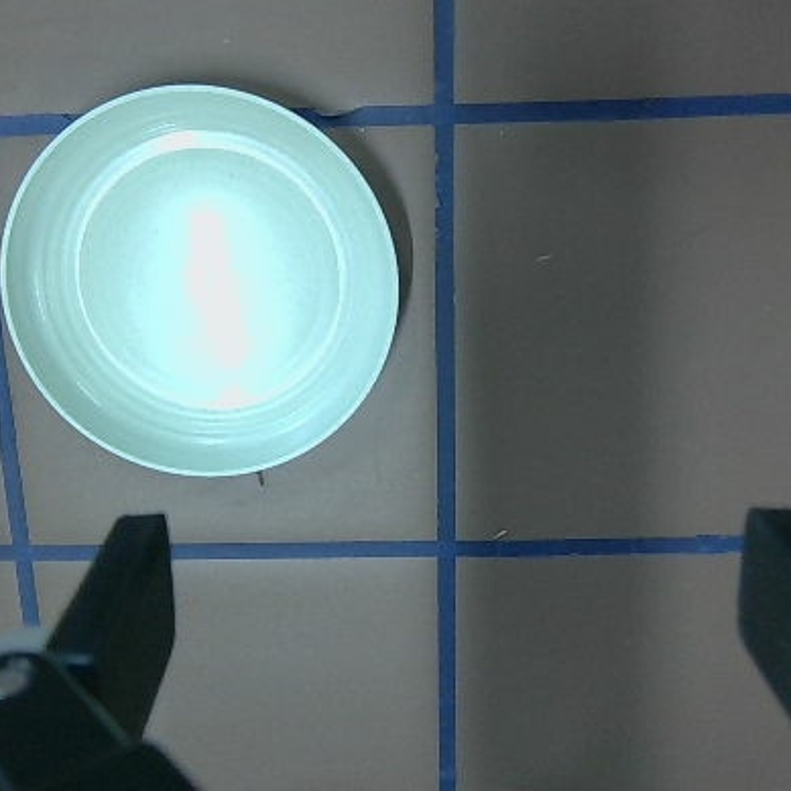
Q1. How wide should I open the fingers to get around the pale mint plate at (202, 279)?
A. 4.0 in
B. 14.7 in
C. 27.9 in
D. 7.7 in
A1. D

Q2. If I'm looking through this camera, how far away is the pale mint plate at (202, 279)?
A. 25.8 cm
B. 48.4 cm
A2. B

